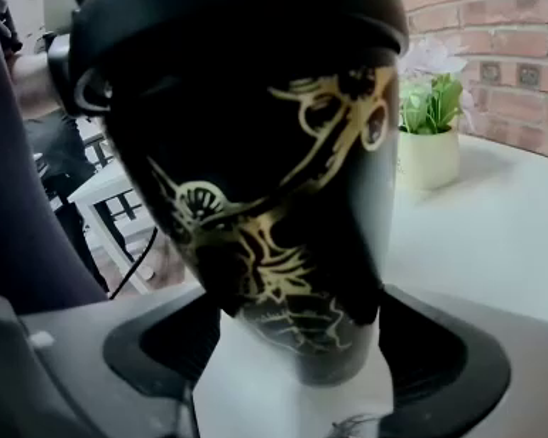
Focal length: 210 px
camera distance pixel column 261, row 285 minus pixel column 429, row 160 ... -16.2 cm
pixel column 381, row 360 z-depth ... 13.0 cm
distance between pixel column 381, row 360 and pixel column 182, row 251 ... 14.9 cm
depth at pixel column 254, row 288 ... 6.8 cm
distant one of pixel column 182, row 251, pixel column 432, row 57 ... pixel column 432, row 57
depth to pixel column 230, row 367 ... 15.8 cm
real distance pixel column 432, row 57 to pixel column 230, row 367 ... 37.0 cm
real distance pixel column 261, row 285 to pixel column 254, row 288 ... 0.3 cm
